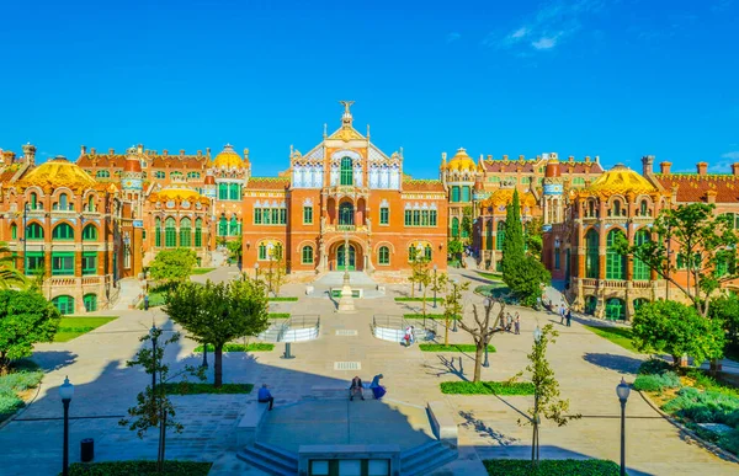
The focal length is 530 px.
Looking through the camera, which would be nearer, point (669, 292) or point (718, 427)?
point (718, 427)

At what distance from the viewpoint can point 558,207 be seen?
242 ft

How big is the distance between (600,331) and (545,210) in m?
39.0

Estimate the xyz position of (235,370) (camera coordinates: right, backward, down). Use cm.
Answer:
(-658, -2620, 655)

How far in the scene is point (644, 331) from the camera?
1009 inches

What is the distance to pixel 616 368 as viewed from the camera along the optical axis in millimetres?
27609

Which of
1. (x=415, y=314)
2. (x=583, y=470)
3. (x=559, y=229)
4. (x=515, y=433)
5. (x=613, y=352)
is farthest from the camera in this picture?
(x=559, y=229)

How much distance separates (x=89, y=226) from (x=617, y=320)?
1746 inches

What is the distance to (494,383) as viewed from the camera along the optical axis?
2398 centimetres

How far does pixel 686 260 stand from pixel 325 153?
133 ft

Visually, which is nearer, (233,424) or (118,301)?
(233,424)

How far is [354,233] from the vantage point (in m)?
60.5

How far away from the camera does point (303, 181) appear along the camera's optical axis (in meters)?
62.2

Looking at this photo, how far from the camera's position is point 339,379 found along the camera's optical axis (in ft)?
80.3

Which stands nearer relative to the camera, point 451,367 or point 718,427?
point 718,427

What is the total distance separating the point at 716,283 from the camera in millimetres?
29000

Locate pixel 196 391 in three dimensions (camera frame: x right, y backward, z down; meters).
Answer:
(-7.30, -22.45, 6.49)

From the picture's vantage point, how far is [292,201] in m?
62.0

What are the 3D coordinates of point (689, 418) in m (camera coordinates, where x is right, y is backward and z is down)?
(12.15, -20.23, 6.88)

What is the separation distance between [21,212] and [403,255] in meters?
38.3

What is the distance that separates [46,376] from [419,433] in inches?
730

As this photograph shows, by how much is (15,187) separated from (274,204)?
27.2m

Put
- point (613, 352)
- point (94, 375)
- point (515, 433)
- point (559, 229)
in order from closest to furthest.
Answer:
point (515, 433) < point (94, 375) < point (613, 352) < point (559, 229)
